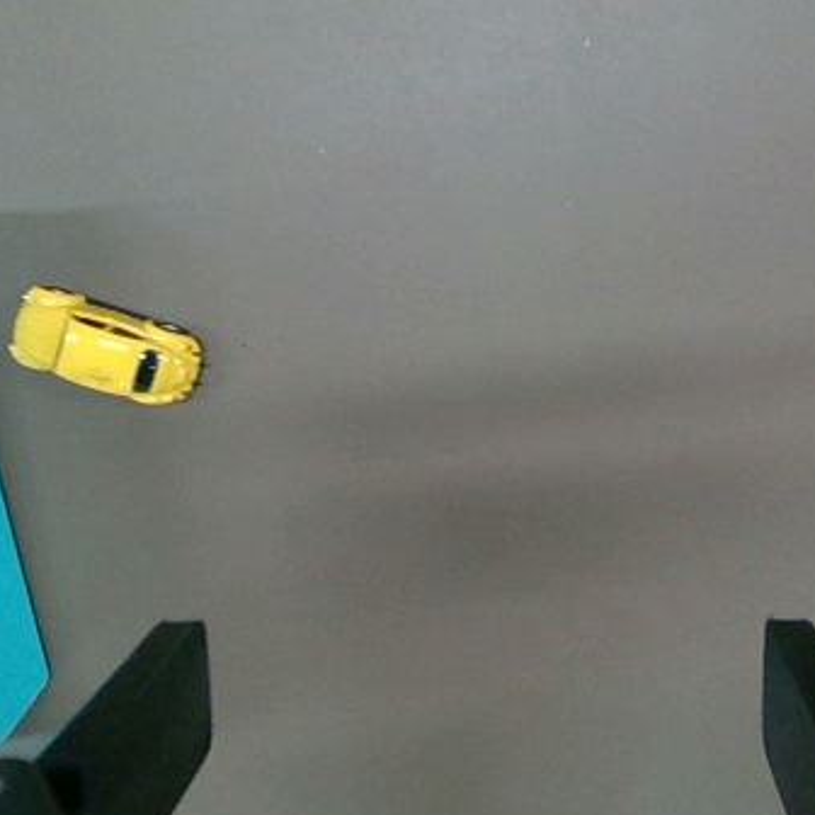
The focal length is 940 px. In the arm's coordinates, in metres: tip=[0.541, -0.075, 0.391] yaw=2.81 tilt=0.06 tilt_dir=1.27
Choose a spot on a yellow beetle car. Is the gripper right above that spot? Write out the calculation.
Yellow beetle car: at (107, 348)
Where the gripper would land: (529, 287)
Offset right in the image ≈ -0.233 m
Offset up in the image ≈ -0.022 m
Image right, in the arm's axes = (cos(yaw), sin(yaw)) = (cos(2.81), sin(2.81)) = (-0.946, 0.326)
Image up, in the arm's axes = (-sin(yaw), cos(yaw)) = (-0.326, -0.946)
Move = offset right · image right + offset up · image up = -0.233 · (-0.946, 0.326) + (-0.022) · (-0.326, -0.946) = (0.228, -0.055) m
New position = tip + move = (0.541, -0.075) + (0.228, -0.055) = (0.769, -0.130) m
Length of the move = √(0.228² + (-0.055)²) = 0.235 m
Lined up (within 0.02 m)? 0.235 ≥ 0.02, so no
